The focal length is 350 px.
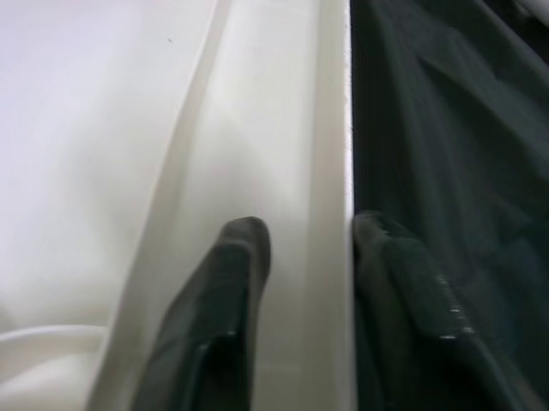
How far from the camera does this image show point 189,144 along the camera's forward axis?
141 millimetres

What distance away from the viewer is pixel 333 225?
104 millimetres

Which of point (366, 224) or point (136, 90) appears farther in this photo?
point (136, 90)

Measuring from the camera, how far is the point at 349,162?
4.70 inches

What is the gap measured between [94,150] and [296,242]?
3.24 inches

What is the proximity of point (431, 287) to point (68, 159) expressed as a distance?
0.12 m

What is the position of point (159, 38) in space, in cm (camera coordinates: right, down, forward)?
(-5.7, -8.0, 16.8)

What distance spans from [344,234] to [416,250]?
1.03 inches

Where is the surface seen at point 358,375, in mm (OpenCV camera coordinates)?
(19, 41, 83)

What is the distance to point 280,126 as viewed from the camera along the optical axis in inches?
5.96

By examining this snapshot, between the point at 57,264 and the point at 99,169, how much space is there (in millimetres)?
36

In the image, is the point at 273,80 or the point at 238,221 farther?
the point at 273,80

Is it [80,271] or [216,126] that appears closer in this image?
[80,271]

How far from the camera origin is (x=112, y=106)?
0.469ft

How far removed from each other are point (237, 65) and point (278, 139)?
0.05m

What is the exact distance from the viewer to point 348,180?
0.371 feet

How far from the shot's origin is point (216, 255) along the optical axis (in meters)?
0.07

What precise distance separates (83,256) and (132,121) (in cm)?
5.9

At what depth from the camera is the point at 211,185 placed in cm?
13.2

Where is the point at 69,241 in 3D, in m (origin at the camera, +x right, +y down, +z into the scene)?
(-0.066, 0.012, 0.111)

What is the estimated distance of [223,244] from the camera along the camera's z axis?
0.247ft
